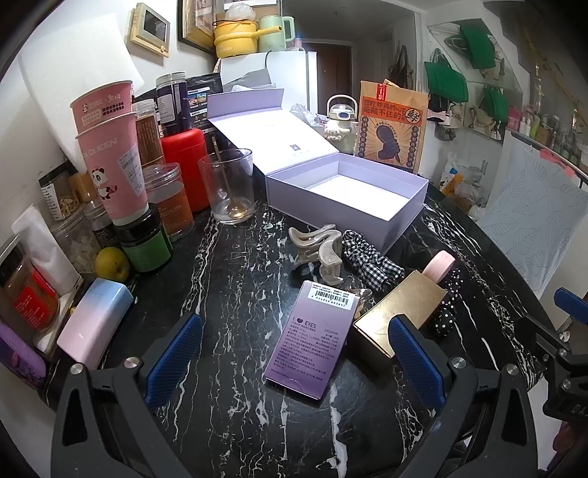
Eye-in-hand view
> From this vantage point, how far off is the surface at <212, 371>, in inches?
6.9 inches.
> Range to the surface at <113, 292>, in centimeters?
20.4 centimeters.
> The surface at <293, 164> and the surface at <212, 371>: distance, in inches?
14.5 inches.
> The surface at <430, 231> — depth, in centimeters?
33.5 centimeters.
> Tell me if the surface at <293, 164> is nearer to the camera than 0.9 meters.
Yes.
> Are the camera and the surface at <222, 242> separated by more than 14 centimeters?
Yes.
